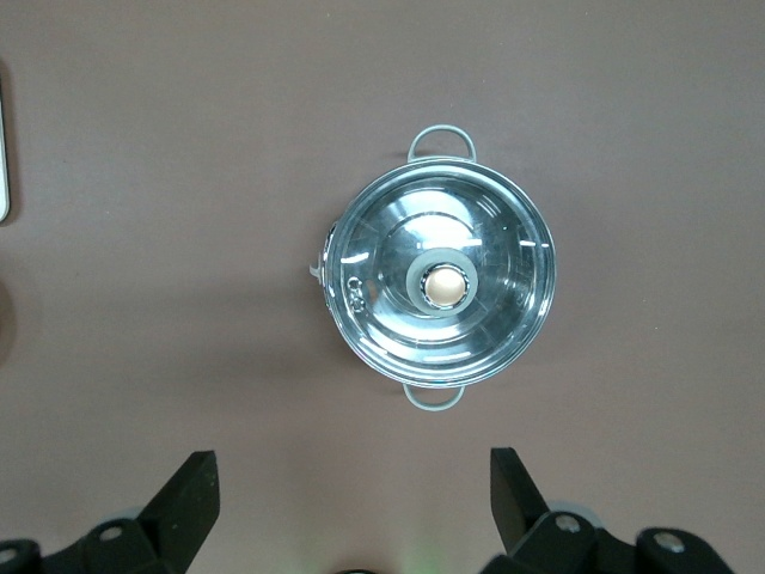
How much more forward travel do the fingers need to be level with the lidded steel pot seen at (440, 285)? around 276mm
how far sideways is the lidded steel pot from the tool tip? 65mm right
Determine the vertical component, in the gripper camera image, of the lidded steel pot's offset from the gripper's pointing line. 31mm up
